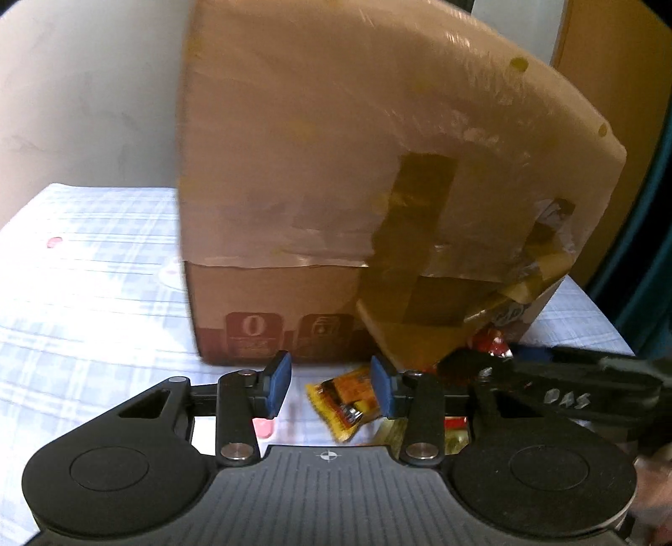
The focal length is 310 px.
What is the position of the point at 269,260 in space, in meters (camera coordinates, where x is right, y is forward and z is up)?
(-0.033, 0.158, 0.012)

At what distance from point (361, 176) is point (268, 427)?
0.518 ft

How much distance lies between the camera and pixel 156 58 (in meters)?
0.702

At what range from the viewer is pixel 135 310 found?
226 millimetres

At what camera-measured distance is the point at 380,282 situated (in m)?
0.178

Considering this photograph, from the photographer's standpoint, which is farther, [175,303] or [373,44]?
[175,303]

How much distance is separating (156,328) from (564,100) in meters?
0.318

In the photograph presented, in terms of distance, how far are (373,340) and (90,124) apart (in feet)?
3.370

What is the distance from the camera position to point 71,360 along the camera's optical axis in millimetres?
170

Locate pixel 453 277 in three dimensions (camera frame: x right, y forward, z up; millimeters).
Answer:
(74, 183, 4)

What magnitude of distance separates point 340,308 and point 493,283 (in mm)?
107

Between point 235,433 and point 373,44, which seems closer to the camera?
point 235,433

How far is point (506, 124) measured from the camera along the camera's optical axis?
123mm

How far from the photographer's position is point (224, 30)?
82 millimetres

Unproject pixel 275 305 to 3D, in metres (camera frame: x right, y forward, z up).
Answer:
(-0.034, 0.181, -0.013)

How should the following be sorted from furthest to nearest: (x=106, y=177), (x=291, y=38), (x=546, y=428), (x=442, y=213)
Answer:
(x=106, y=177) → (x=442, y=213) → (x=291, y=38) → (x=546, y=428)

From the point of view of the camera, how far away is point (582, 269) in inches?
22.43

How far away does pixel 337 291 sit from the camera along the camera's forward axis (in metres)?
0.181

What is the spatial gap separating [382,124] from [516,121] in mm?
73

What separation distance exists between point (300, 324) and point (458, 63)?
0.554ft

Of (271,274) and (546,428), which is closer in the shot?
(546,428)

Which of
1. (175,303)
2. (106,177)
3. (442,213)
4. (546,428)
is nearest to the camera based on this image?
(546,428)

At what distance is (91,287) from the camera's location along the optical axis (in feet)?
0.749
